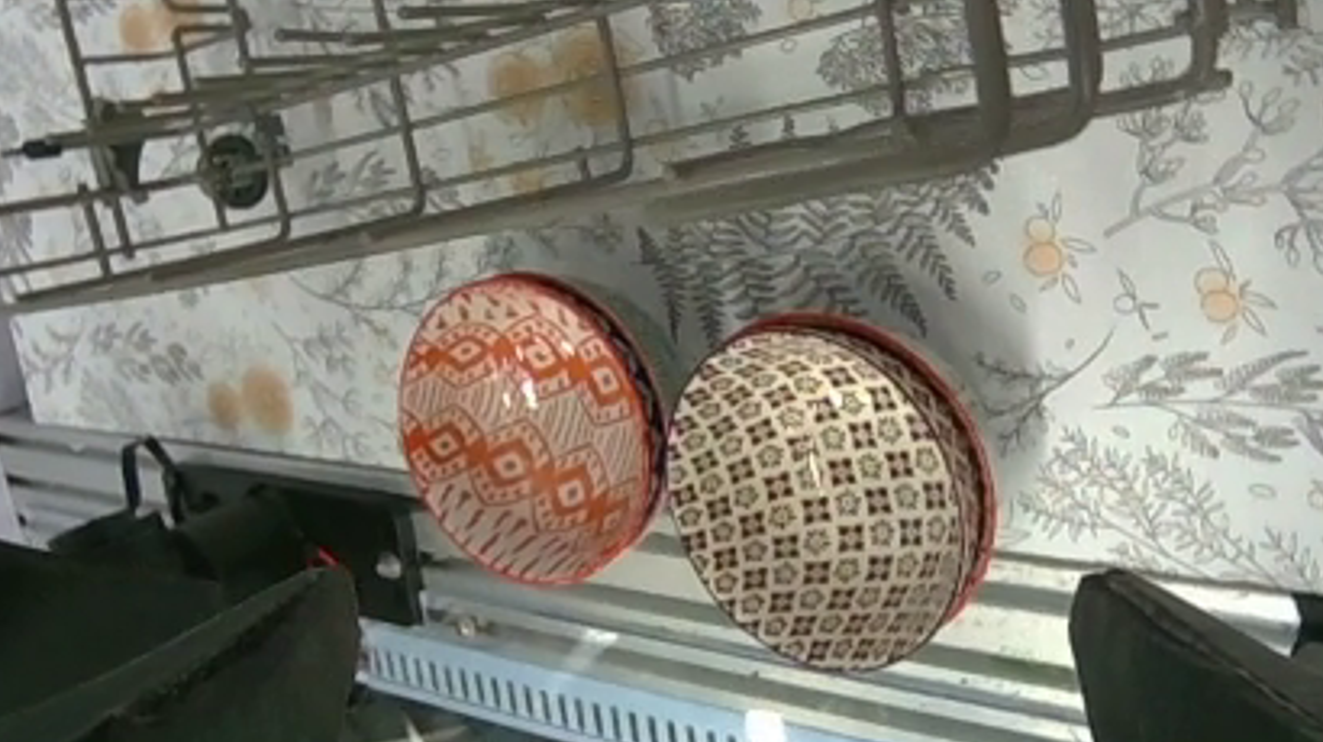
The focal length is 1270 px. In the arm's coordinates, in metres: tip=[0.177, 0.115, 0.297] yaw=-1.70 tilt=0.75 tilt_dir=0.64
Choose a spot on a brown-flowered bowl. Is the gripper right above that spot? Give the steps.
Brown-flowered bowl: at (824, 521)
Going straight down, the gripper lands at: (1253, 140)
Offset right in the image ≈ -0.098 m
Offset up in the image ≈ -0.120 m
Image right, in the arm's axes = (cos(yaw), sin(yaw)) = (cos(-1.70), sin(-1.70)) = (-0.129, -0.992)
Image up, in the arm's axes = (-sin(yaw), cos(yaw)) = (0.992, -0.129)
Move = offset right × image right + offset up × image up = -0.098 × (-0.129, -0.992) + (-0.120) × (0.992, -0.129) = (-0.106, 0.113) m
Target = tip + move = (0.177, 0.115) + (-0.106, 0.113) = (0.071, 0.228) m
Length of the move = √((-0.106)² + 0.113²) = 0.155 m
Lined up (within 0.02 m)? 0.155 ≥ 0.02, so no
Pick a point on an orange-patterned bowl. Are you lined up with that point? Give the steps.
Orange-patterned bowl: at (530, 417)
Going straight down, the gripper lands at: (1253, 140)
Offset right in the image ≈ -0.258 m
Offset up in the image ≈ -0.134 m
Image right, in the arm's axes = (cos(yaw), sin(yaw)) = (cos(-1.70), sin(-1.70)) = (-0.129, -0.992)
Image up, in the arm's axes = (-sin(yaw), cos(yaw)) = (0.992, -0.129)
Move = offset right × image right + offset up × image up = -0.258 × (-0.129, -0.992) + (-0.134) × (0.992, -0.129) = (-0.100, 0.273) m
Target = tip + move = (0.177, 0.115) + (-0.100, 0.273) = (0.077, 0.388) m
Length of the move = √((-0.100)² + 0.273²) = 0.291 m
Lined up (within 0.02 m)? 0.291 ≥ 0.02, so no
